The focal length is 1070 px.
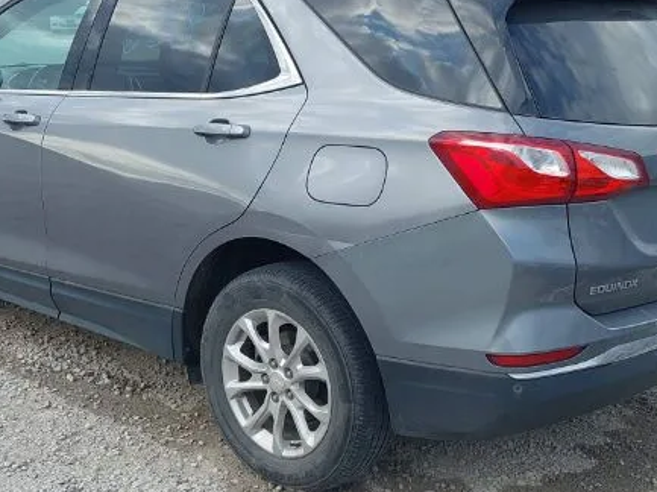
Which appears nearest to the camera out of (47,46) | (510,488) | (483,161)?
(483,161)

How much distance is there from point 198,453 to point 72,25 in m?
1.82

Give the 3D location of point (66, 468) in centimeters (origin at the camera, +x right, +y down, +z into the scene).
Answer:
(-96, 81, 388)

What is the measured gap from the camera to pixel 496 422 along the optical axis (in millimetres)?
3180

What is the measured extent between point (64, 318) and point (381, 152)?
1.83m

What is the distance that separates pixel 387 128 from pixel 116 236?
50.7 inches

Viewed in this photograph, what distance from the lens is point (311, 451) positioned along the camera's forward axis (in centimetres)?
354

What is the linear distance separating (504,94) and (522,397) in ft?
2.90

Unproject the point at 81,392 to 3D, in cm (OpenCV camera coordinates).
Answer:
(-106, 63, 456)

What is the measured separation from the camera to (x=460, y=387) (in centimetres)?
317

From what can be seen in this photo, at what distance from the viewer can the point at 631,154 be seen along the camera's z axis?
10.5 feet

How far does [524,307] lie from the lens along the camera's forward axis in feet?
10.0

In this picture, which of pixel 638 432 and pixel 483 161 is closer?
pixel 483 161

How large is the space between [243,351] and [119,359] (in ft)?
4.59

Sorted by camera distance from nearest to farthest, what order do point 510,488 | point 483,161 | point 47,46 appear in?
1. point 483,161
2. point 510,488
3. point 47,46

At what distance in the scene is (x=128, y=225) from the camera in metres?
3.94

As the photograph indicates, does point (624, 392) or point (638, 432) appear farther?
point (638, 432)

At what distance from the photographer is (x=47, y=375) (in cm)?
473

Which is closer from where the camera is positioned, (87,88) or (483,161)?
(483,161)

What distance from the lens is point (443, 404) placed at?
3.23 metres

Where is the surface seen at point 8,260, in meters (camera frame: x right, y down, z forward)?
(-1.37, 0.06, 4.56)

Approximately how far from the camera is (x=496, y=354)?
10.1 feet

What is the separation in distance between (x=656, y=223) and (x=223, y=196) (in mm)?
1396
